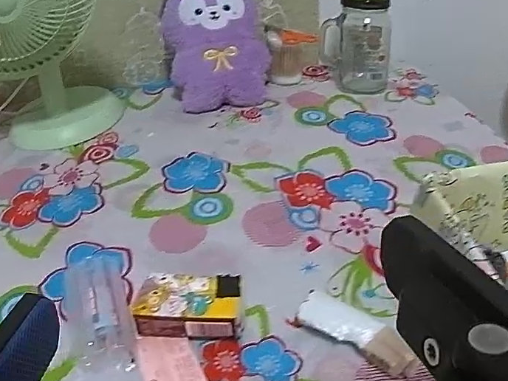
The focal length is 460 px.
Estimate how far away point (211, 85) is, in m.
0.602
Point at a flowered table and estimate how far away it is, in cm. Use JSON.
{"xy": [166, 214], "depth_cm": 43.3}
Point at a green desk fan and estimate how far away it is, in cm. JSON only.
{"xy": [18, 22], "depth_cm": 43.3}
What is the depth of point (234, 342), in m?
0.305
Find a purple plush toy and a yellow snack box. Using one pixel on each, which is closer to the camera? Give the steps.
Purple plush toy: at (215, 40), depth ~ 59.5 cm
Yellow snack box: at (188, 306), depth ~ 29.6 cm
Compare the depths: 29.6 < 59.5
Closer to the camera: yellow snack box
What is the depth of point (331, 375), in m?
0.277
